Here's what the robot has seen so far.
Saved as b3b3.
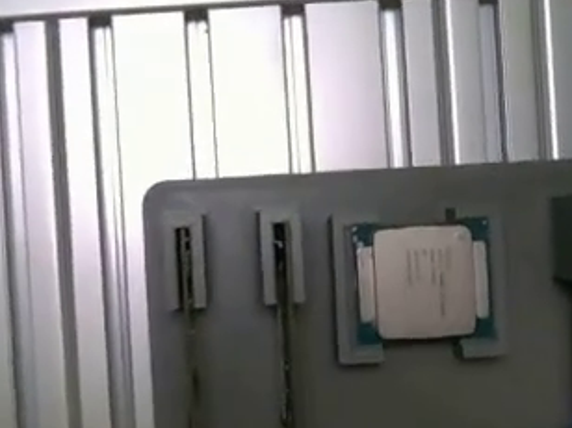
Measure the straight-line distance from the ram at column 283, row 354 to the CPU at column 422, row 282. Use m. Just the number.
0.060

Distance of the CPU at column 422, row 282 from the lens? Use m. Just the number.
0.282

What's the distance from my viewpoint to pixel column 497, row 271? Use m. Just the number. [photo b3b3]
0.288

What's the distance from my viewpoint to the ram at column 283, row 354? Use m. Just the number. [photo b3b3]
0.286

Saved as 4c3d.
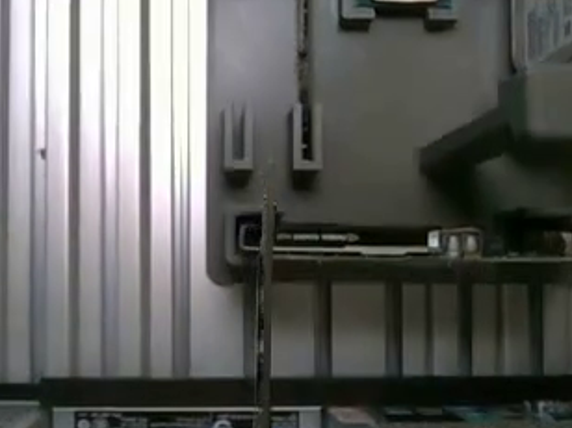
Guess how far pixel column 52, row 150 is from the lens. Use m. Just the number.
0.400

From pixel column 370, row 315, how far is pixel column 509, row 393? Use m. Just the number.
0.084

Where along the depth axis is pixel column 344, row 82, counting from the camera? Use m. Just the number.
0.414

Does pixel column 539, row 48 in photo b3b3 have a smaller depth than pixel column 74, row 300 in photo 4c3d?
Yes

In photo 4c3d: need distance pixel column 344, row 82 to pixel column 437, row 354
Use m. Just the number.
0.161

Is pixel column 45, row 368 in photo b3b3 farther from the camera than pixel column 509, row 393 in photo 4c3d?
No

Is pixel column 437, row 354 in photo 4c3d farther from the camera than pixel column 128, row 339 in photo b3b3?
Yes

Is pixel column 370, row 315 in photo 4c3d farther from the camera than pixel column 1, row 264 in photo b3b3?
Yes

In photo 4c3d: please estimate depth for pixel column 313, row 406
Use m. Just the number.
0.389

